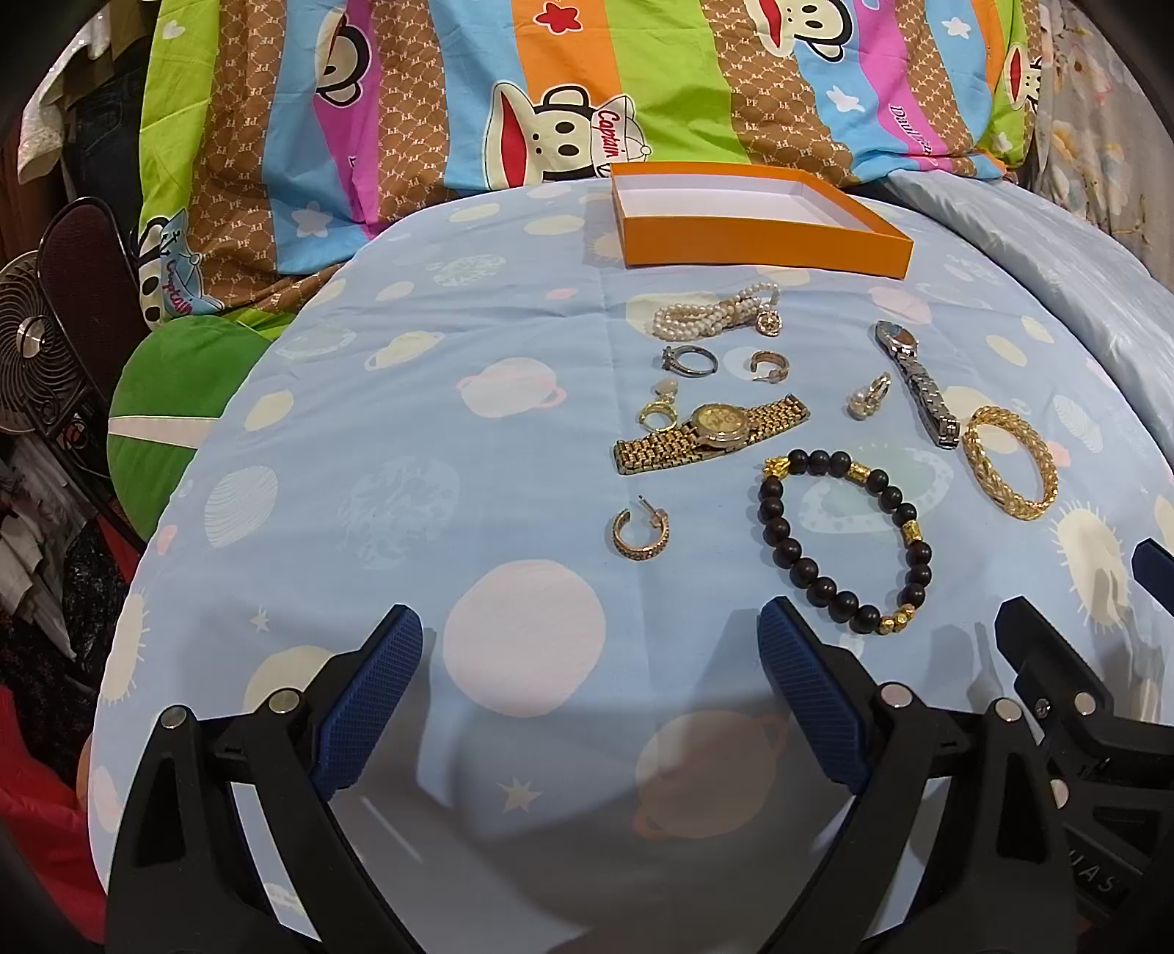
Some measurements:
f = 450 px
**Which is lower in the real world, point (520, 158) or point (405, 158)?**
Point (520, 158).

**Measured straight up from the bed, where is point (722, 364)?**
About 0.0cm.

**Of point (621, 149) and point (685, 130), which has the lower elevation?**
Point (621, 149).

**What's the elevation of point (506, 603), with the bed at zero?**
About 0.0cm.

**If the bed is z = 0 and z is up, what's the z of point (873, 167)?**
About 3.1cm.

